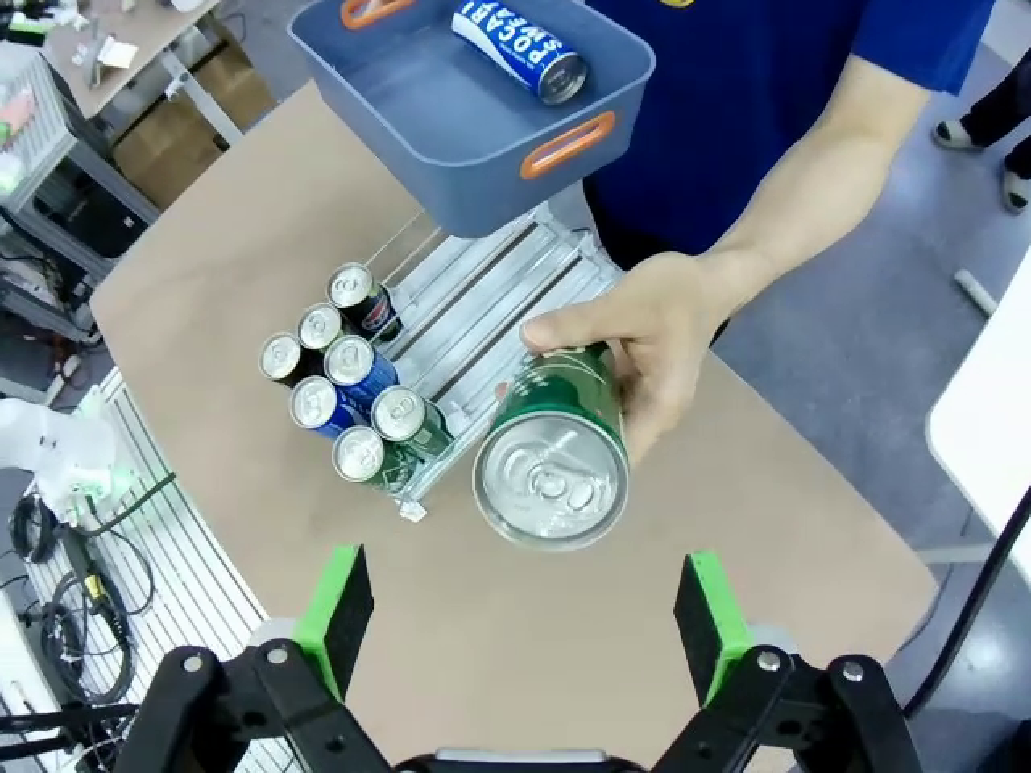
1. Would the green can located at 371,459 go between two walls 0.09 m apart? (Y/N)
Y
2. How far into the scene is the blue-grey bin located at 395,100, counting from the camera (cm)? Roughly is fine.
47 cm
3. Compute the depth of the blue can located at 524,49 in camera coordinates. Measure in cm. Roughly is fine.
42 cm
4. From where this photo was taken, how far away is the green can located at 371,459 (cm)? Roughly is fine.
52 cm
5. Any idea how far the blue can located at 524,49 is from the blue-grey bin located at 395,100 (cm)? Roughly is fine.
13 cm
